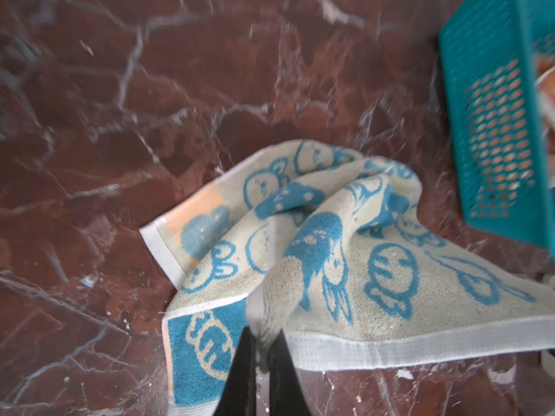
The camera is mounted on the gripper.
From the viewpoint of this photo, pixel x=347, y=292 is 0.15 meters away.
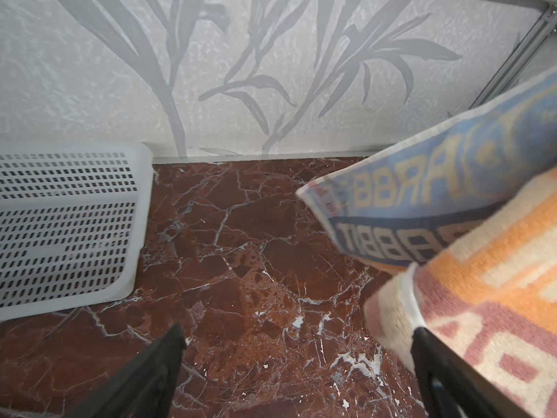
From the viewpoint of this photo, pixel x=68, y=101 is 0.47 meters away.
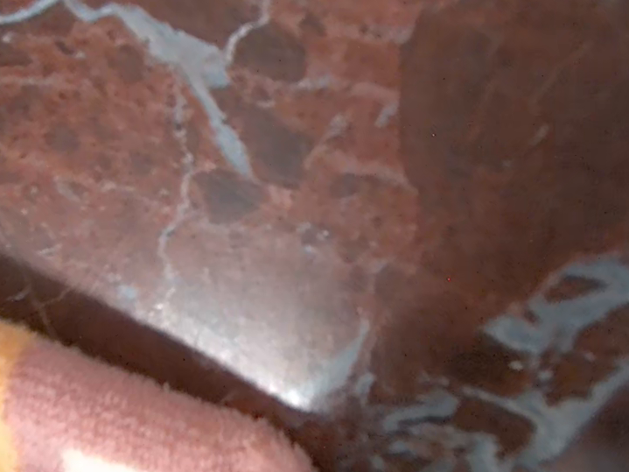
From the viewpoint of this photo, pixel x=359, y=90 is 0.08 meters away.
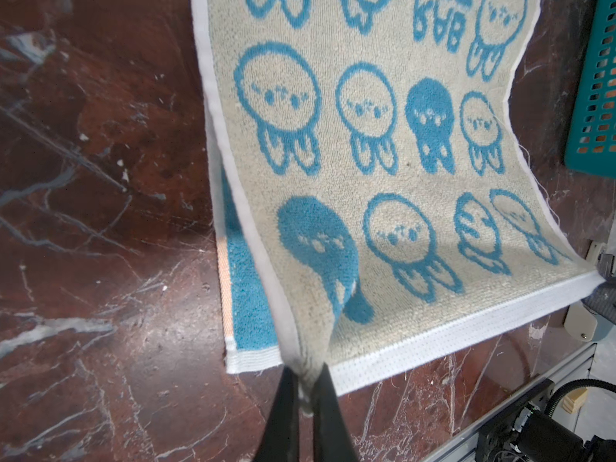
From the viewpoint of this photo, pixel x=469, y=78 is 0.21 meters away.
